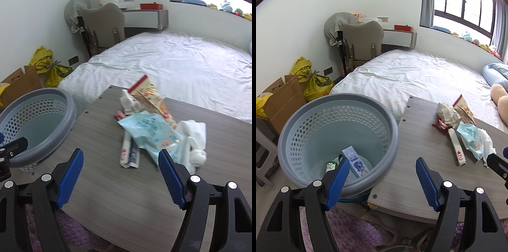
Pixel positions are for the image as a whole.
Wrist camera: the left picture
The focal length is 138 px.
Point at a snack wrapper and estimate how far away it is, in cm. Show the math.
Location: (152, 98)
Edges: (136, 82), (177, 126)
Apparent size = sqrt((177 - 136)^2 + (126 - 82)^2) = 60 px
True size ≈ 10.7 cm
Depth = focal length * true size / apparent size = 138 * 10.7 / 60 = 24.6 cm
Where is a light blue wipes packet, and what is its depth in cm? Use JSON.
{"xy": [150, 133], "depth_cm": 19.7}
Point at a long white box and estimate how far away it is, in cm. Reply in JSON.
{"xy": [130, 152], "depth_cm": 20.9}
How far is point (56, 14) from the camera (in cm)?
110.9
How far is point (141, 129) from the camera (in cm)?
20.6
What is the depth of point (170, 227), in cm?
12.8
